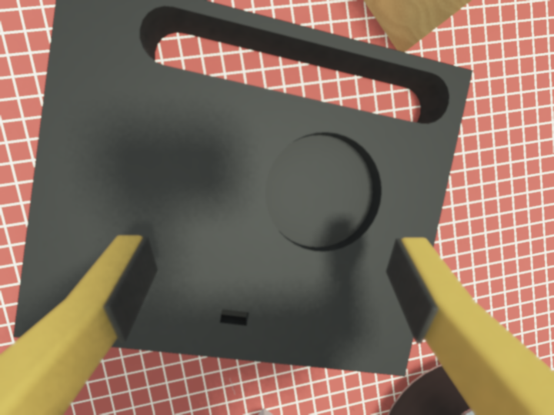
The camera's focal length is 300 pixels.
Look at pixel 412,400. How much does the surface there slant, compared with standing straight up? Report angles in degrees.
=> 0
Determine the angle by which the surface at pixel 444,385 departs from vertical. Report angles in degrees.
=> 0
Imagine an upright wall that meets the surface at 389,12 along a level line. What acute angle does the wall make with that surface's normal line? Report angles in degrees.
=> 90
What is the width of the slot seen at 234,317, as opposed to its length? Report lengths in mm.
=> 6
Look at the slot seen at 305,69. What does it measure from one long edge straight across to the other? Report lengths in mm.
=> 20
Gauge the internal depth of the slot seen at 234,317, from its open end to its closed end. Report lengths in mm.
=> 8
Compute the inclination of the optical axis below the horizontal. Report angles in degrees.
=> 81
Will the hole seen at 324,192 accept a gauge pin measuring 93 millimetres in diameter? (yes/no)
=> No.
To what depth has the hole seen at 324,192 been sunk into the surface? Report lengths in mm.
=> 8
